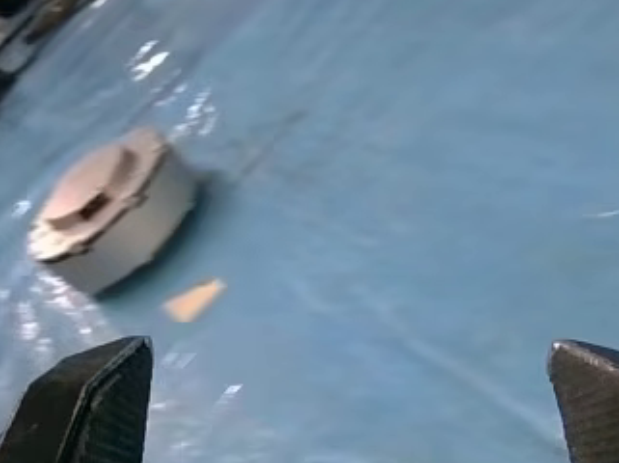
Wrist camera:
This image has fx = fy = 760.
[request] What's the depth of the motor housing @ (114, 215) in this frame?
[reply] Approx. 32.5 cm
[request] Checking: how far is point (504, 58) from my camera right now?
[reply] Approx. 30.5 cm
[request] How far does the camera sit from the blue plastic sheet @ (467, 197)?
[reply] Approx. 26.1 cm
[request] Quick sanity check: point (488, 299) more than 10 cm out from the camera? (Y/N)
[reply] Y
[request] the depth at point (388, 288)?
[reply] Approx. 25.4 cm
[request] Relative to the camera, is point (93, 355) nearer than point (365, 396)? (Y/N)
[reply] Y
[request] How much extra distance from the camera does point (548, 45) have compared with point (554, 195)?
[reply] Approx. 5.5 cm
